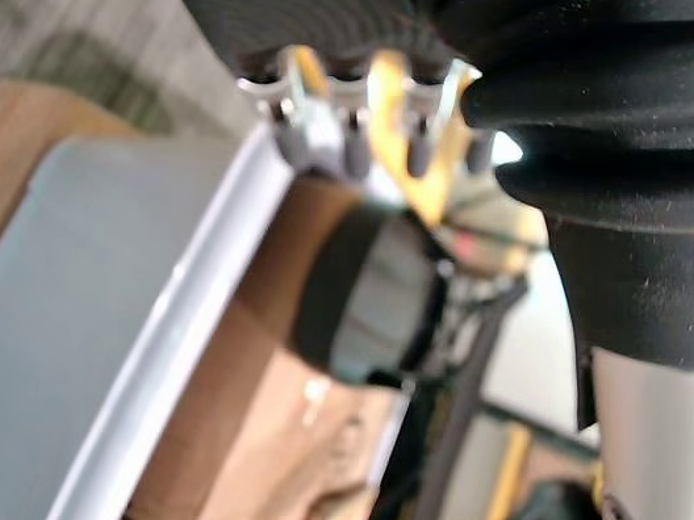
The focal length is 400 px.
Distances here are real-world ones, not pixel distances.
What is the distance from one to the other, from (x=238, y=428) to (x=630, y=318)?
0.227 m

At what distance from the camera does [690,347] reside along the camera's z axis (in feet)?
0.202

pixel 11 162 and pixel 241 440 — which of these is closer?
pixel 241 440

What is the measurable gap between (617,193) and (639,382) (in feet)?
0.134

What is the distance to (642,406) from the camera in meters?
0.073

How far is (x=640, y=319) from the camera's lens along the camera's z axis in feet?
0.214

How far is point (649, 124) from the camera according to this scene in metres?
0.048

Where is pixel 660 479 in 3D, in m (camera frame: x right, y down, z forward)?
(0.065, 0.046, 0.079)

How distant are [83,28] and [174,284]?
51.9 centimetres

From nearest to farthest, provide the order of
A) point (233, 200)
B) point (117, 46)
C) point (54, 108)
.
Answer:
point (233, 200) → point (54, 108) → point (117, 46)

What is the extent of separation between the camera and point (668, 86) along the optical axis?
43mm

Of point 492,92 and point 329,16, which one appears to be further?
point 329,16

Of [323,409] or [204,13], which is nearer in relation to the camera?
[204,13]

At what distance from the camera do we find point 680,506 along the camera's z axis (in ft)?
0.257

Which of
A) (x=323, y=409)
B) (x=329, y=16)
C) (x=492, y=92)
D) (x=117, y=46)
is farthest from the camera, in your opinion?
(x=117, y=46)

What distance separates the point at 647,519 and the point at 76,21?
0.717m

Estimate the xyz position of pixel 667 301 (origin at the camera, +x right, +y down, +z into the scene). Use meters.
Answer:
(0.052, 0.007, 0.061)

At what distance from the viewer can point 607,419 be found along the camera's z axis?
0.275 feet

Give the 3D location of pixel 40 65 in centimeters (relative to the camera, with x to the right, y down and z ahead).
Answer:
(-38.4, -24.5, 52.0)

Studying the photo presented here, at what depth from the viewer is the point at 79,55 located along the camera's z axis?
0.551m

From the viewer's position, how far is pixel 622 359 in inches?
2.89

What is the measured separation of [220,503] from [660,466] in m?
0.239
